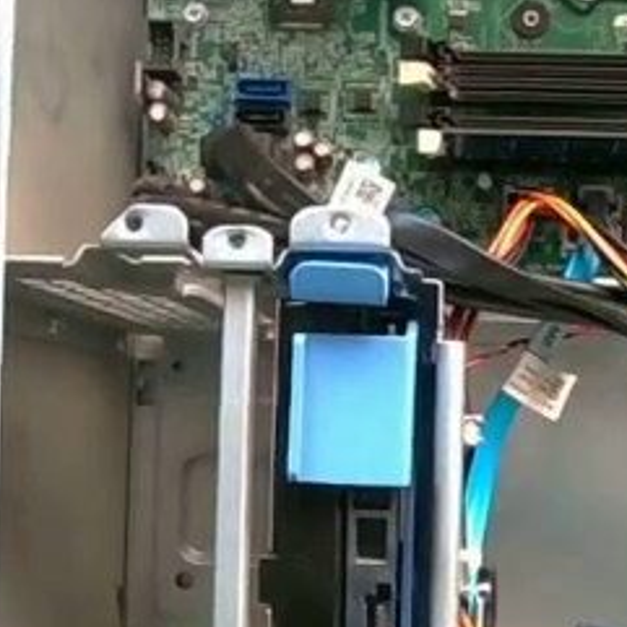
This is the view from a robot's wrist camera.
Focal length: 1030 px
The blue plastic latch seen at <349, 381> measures 2.2 cm across.
